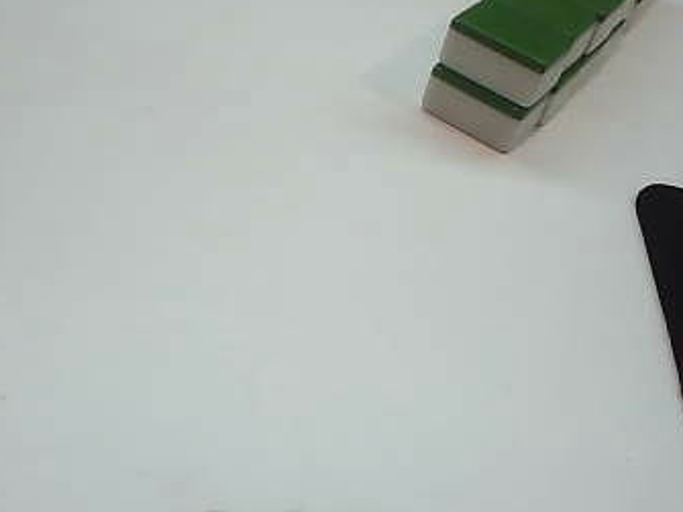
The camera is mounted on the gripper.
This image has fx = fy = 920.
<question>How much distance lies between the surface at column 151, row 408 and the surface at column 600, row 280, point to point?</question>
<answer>17.1 centimetres</answer>
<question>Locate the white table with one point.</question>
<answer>column 135, row 229</answer>
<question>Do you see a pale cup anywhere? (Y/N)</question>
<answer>N</answer>
